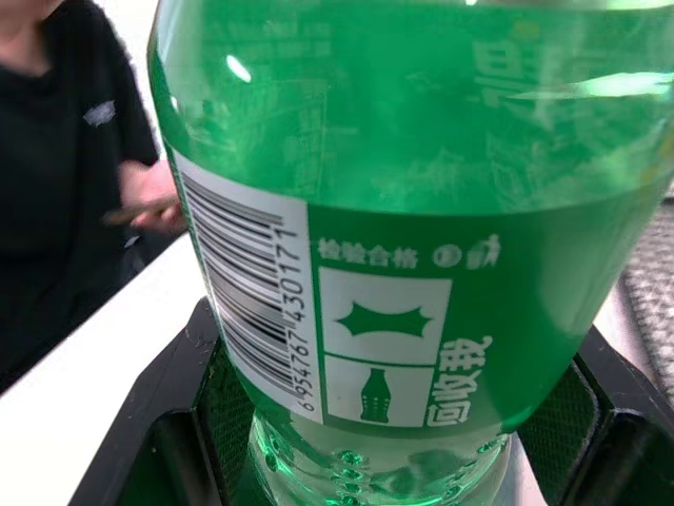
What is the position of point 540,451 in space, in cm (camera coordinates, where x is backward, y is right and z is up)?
(-7.3, 3.6, -3.5)

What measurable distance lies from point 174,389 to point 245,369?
0.01 metres

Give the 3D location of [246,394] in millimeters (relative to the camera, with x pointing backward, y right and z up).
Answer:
(-75, -16, -25)

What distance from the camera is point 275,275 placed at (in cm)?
5.2

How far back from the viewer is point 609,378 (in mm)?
62

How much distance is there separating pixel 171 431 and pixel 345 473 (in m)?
0.03

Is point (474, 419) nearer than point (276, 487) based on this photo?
Yes

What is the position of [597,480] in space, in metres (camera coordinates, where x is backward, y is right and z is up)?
(-0.062, 0.039, -0.034)

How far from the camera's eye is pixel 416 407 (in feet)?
0.19

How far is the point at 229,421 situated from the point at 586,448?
0.06 m

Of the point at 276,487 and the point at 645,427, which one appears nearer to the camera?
the point at 645,427

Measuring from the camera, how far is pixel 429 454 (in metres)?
0.07

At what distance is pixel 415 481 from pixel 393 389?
26mm

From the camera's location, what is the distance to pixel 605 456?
0.199 feet

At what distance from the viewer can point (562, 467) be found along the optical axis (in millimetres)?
67

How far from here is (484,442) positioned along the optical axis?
0.223ft

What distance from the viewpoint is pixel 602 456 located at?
2.39 inches

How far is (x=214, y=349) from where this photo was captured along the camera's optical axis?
0.223ft

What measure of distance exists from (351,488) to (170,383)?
1.43 inches

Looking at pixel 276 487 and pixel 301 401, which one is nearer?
pixel 301 401

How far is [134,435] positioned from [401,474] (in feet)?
0.14
